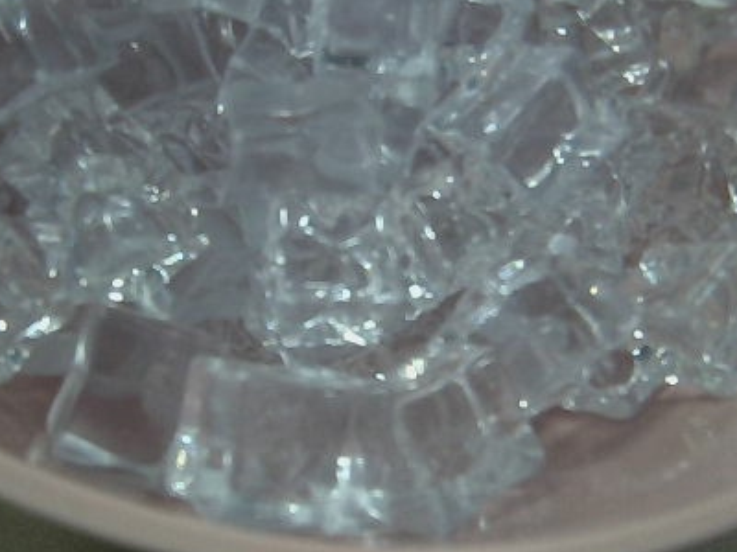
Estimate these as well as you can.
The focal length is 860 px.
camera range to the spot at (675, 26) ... 0.178 m
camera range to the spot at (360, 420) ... 0.116 m
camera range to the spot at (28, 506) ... 0.077 m
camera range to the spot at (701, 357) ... 0.142 m
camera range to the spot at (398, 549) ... 0.083 m
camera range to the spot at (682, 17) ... 0.180 m
